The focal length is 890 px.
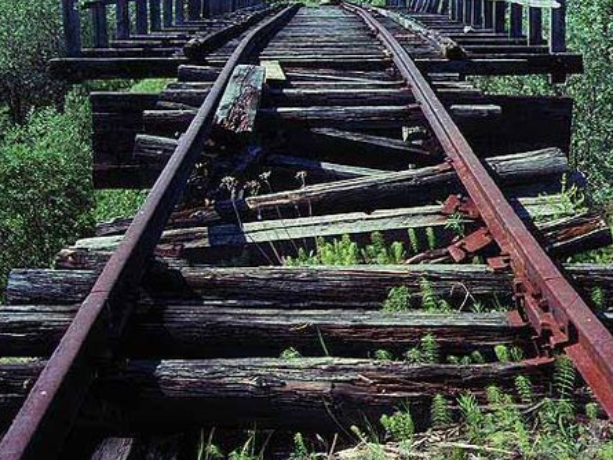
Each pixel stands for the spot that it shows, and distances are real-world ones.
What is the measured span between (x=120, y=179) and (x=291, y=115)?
5.36ft

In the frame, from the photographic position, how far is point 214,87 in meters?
5.57

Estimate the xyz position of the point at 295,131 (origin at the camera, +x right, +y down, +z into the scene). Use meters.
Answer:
(-0.07, -0.61, 5.52)

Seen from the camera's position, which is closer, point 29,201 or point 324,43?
point 324,43

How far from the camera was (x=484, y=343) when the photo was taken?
268cm

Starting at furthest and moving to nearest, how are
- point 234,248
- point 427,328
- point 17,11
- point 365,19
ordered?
point 17,11 → point 365,19 → point 234,248 → point 427,328

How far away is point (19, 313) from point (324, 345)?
0.95m

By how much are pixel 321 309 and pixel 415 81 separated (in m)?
3.44

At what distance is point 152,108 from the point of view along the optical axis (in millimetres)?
6663

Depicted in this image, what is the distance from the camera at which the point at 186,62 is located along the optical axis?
789cm

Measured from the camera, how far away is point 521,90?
92.5 feet

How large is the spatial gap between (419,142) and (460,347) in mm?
2878

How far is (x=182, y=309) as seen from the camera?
288cm

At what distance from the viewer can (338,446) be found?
8.03ft

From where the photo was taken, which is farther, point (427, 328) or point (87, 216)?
point (87, 216)

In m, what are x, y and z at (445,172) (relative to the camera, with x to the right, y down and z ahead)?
(0.67, -0.27, 4.27)

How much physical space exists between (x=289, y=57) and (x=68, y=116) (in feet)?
97.7

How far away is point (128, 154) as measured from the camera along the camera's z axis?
674 centimetres

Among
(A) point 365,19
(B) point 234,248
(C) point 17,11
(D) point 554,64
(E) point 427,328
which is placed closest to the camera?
(E) point 427,328

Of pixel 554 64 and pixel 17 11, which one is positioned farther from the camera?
pixel 17 11

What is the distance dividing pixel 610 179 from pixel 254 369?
26.9m

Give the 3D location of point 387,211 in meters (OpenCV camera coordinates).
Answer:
(0.37, -0.08, 4.04)

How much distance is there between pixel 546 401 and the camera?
237 cm
